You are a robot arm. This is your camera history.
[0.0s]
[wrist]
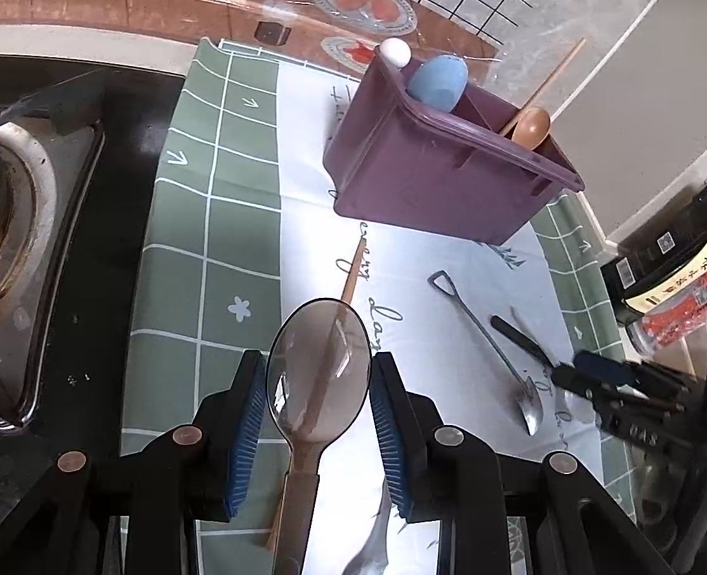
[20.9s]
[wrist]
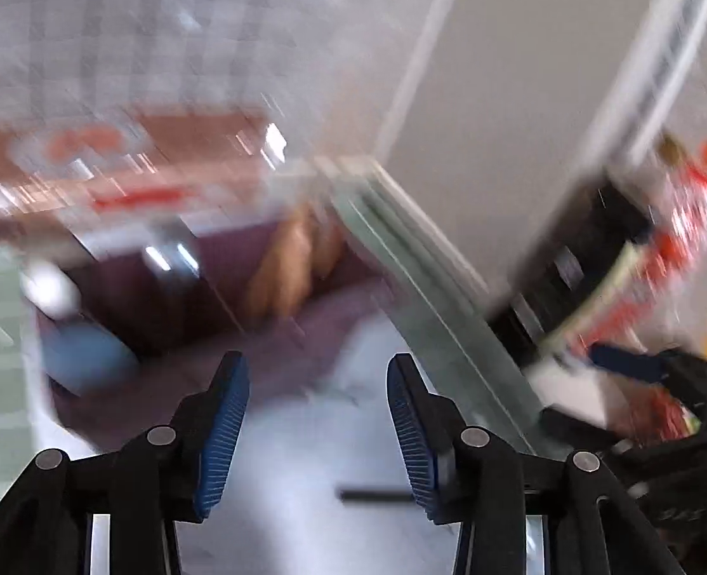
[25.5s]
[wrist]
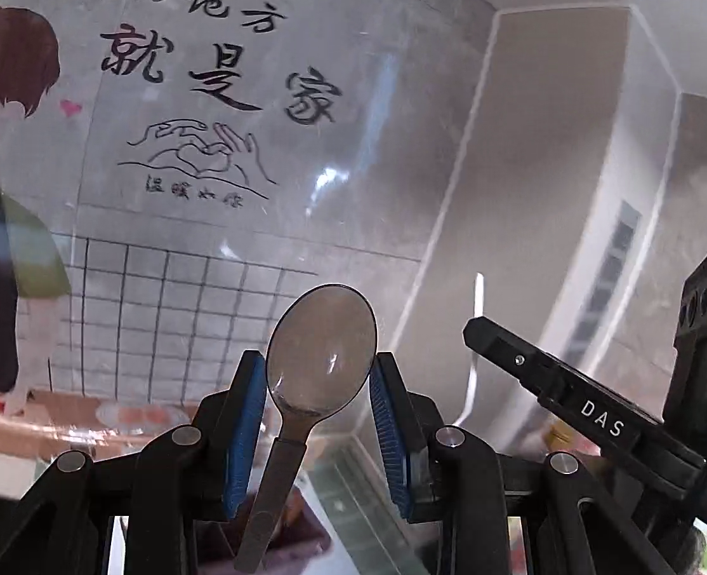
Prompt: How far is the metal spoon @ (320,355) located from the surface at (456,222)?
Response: 36.9 cm

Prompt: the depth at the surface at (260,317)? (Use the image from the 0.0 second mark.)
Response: 21.3 cm, roughly.

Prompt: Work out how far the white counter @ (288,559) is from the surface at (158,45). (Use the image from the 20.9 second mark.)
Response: It comes to 35.3 cm.

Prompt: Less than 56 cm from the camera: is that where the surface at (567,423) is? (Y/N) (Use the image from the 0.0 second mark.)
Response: Y

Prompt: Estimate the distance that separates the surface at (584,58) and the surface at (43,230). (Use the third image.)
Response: Looks like 55.9 cm.

